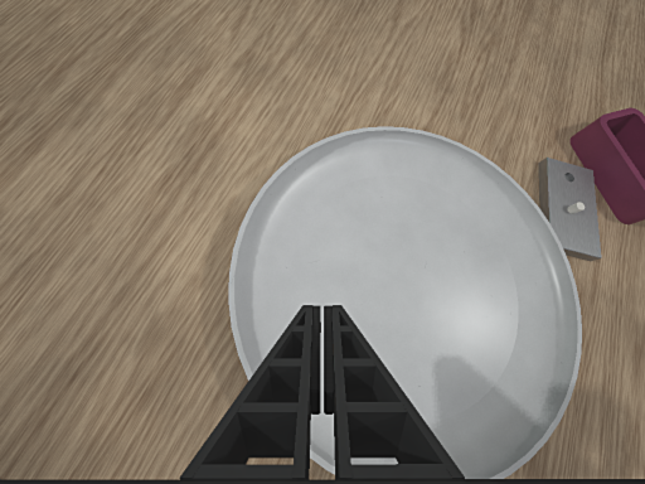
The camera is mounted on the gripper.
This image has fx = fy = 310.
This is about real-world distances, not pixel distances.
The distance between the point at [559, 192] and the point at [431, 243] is 5.0 inches.
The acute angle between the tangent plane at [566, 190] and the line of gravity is 90°.
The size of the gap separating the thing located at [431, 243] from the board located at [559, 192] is 0.3 inches.
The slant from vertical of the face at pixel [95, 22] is 90°.
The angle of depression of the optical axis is 70°.
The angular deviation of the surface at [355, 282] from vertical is 90°.
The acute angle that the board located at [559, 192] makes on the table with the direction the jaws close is 78°.
